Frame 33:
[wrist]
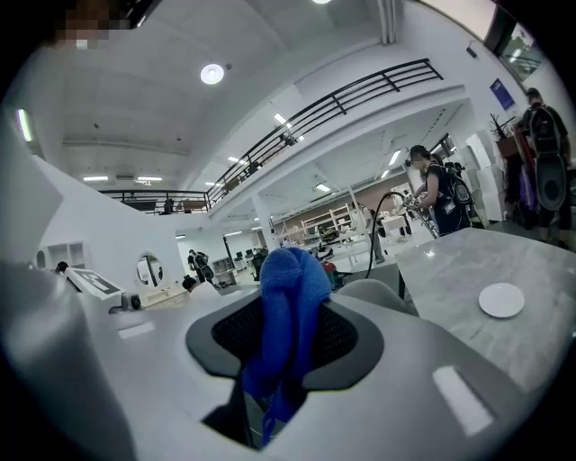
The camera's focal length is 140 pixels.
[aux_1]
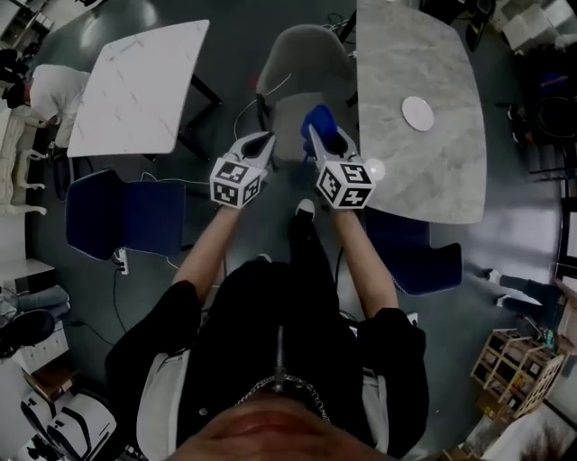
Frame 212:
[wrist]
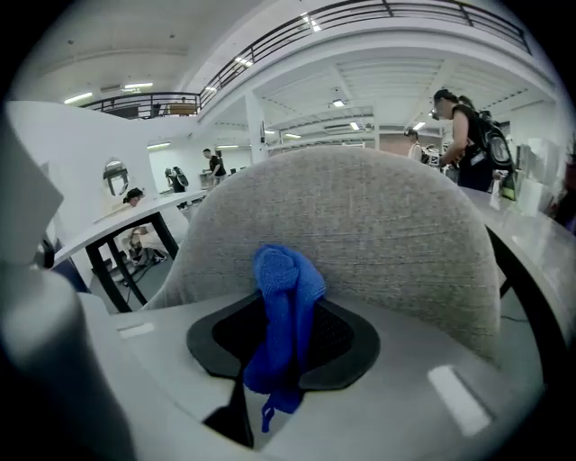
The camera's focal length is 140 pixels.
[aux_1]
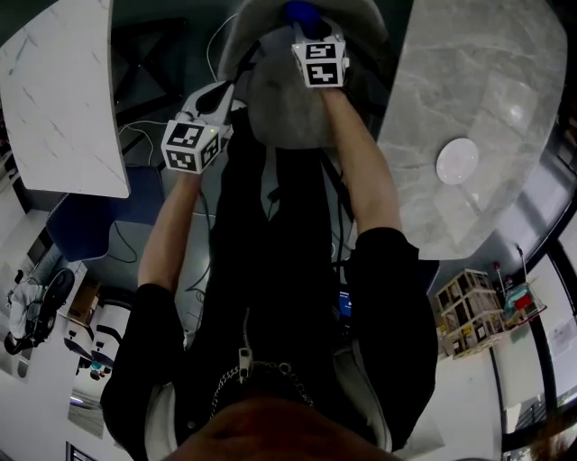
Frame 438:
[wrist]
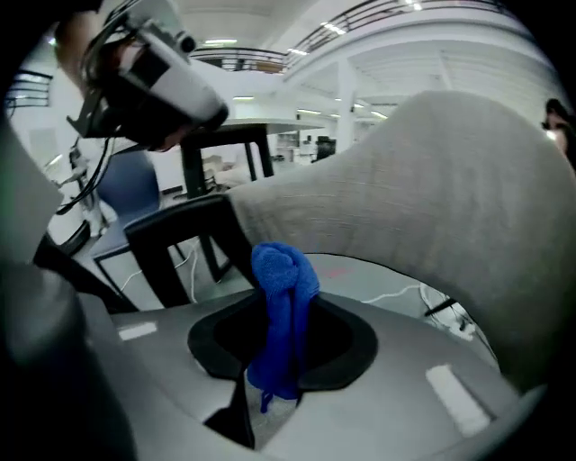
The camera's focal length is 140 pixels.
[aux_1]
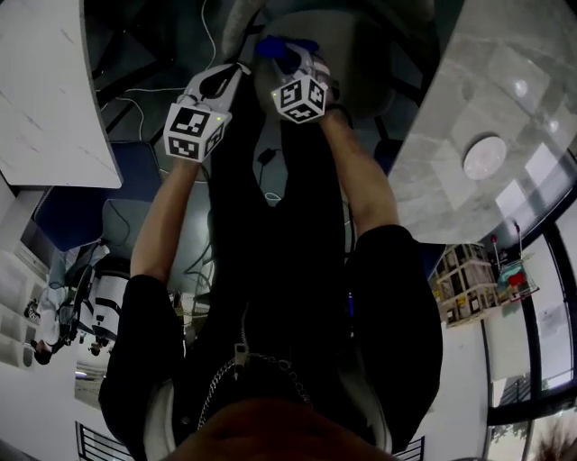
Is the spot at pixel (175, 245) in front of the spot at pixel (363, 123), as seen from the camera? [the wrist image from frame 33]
no
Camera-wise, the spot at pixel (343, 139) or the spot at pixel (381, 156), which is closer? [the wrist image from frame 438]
Looks like the spot at pixel (381, 156).
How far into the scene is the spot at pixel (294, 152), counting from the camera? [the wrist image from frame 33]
Roughly 2.54 m from the viewpoint.
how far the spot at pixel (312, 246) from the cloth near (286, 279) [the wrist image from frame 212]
roughly 0.03 m
